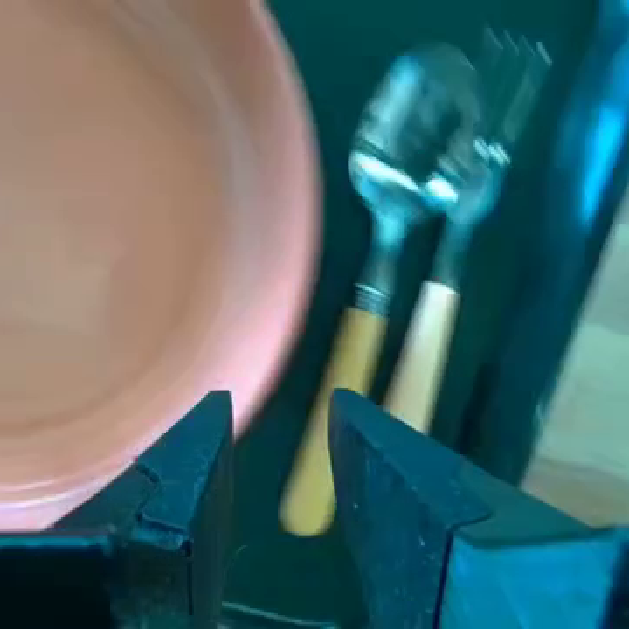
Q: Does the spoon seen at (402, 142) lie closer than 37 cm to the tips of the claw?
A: Yes.
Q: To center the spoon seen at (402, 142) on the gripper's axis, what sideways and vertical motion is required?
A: Right: 5.5 cm, then up: 4.2 cm.
